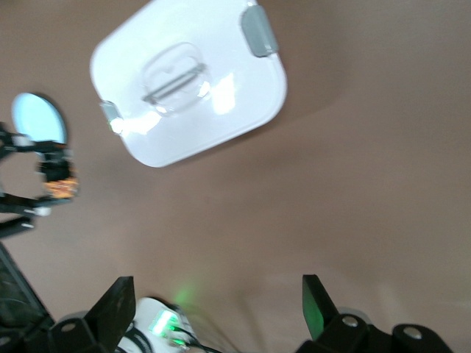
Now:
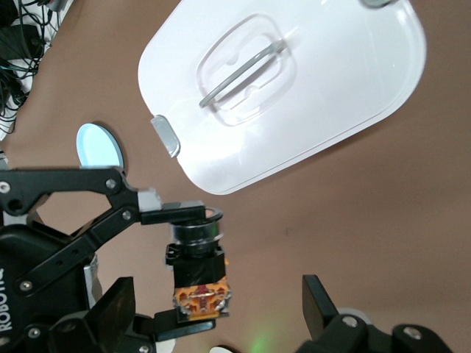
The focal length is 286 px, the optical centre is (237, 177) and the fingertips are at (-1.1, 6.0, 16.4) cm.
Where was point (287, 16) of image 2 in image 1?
[207, 49]
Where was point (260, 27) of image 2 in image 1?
[189, 51]
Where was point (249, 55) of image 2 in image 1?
[181, 69]
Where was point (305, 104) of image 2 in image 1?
[215, 109]
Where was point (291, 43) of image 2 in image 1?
[208, 66]
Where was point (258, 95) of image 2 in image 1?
[186, 98]
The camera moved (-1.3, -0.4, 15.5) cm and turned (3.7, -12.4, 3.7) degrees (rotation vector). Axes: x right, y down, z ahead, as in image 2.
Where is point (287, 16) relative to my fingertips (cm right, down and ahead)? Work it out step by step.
Same point in image 1: (207, 49)
Lens distortion: small
Without the rotation = (207, 49) rotated by (-3.7, 12.4, -3.7) degrees = (262, 71)
Disparity in y = 71 - 16 = 55 px
Pixels from centre = 71 - 177 = -106 px
Depth = (focal length * move down - pixels from centre * move ahead) / disparity = (286 * (-0.4) - (-106) * 15.5) / 55 = (-114.4 - (-1643)) / 55 = 1528.6 / 55 = 27.8 cm
Right of the camera: about 4.9 cm
Down from the camera: about -15.9 cm
From the fingertips = (right, down, depth) - fingertips = (4.9, -15.9, 27.8) - (-1.1, 6.0, 16.4) = (6.0, -21.9, 11.4) cm
If I closed now, would that point be between the fingertips? no
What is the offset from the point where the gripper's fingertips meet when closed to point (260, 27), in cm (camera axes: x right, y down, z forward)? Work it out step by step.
Same point in image 1: (189, 51)
Lens distortion: small
Without the rotation = (189, 51) rotated by (-3.7, 12.4, -3.7) degrees = (245, 75)
Disparity in y = 75 - 27 = 48 px
Pixels from centre = 75 - 177 = -102 px
Depth = (focal length * move down - pixels from centre * move ahead) / disparity = (286 * (-0.4) - (-102) * 15.5) / 48 = (-114.4 - (-1581)) / 48 = 1466.6 / 48 = 30.6 cm
Right of the camera: about 2.6 cm
Down from the camera: about -16.2 cm
From the fingertips = (right, down, depth) - fingertips = (2.6, -16.2, 30.6) - (-1.1, 6.0, 16.4) = (3.7, -22.2, 14.2) cm
If I closed now, would that point be between the fingertips? no
